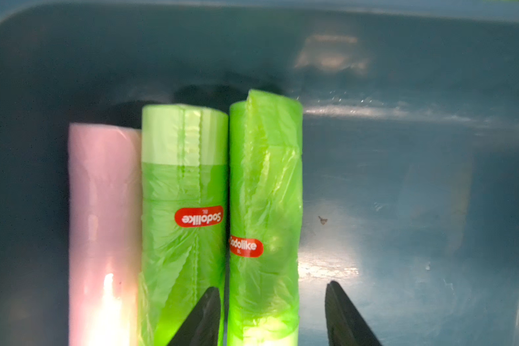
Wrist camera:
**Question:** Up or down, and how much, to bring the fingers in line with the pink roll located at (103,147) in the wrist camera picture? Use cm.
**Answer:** up by 4.4 cm

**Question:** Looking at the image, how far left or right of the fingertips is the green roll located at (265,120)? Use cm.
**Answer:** left by 0.2 cm

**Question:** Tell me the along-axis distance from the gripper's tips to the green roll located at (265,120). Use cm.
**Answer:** 3.8 cm

